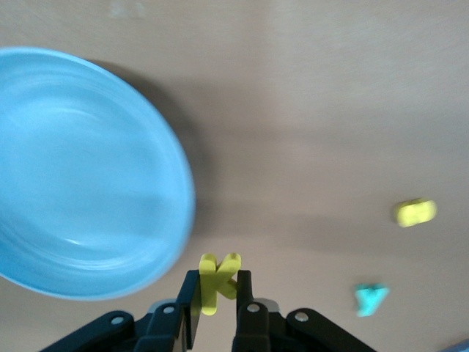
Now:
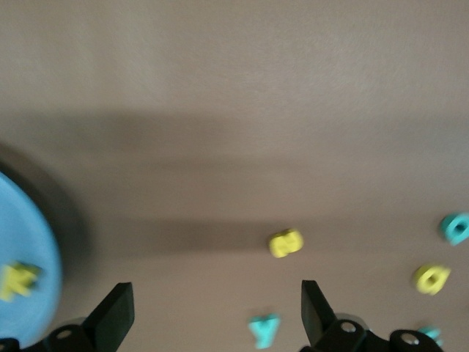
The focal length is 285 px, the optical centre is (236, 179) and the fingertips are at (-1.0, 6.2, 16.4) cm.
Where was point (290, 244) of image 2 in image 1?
[420, 213]
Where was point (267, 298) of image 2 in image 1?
[381, 267]
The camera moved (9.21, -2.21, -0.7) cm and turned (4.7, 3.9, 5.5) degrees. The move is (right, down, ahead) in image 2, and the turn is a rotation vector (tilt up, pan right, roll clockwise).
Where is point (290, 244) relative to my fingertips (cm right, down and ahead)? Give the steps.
Same point in image 1: (420, 213)
Lens distortion: small
Without the rotation = (420, 213) rotated by (-4.7, -3.9, -5.5) degrees = (399, 219)
Shift in x = 399 - 290 = 109 px
Pixels from centre = 399 - 236 = 163 px
Depth = (focal length × move right - pixels from centre × move ahead) / shift = (285 × 9.21 - 163 × (-0.7)) / 109 = (2624.85 - (-114.1)) / 109 = 2738.95 / 109 = 25.1 cm
Right of the camera = (x - centre x) × depth / focal length = (290 - 236) × 25.1 / 285 = 4.8 cm
Down from the camera = (y - centre y) × depth / focal length = (244 - 179) × 25.1 / 285 = 5.7 cm
Offset = (right, down, depth) - fingertips = (4.8, 5.7, 25.1) - (-1.0, 6.2, 16.4) = (5.8, -0.5, 8.7) cm
Would the fingertips close on that exact spot? no
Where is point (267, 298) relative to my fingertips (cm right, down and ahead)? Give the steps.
Same point in image 1: (381, 267)
Lens distortion: small
Without the rotation = (381, 267) rotated by (-4.7, -3.9, -5.5) degrees = (370, 276)
Shift in x = 370 - 267 = 103 px
Pixels from centre = 370 - 236 = 134 px
Depth = (focal length × move right - pixels from centre × move ahead) / shift = (285 × 9.21 - 134 × (-0.7)) / 103 = (2624.85 - (-93.8)) / 103 = 2718.65 / 103 = 26.4 cm
Right of the camera = (x - centre x) × depth / focal length = (267 - 236) × 26.4 / 285 = 2.9 cm
Down from the camera = (y - centre y) × depth / focal length = (298 - 179) × 26.4 / 285 = 11.0 cm
Offset = (right, down, depth) - fingertips = (2.9, 11.0, 26.4) - (-1.0, 6.2, 16.4) = (3.9, 4.8, 10.0) cm
Would the fingertips close on that exact spot? no
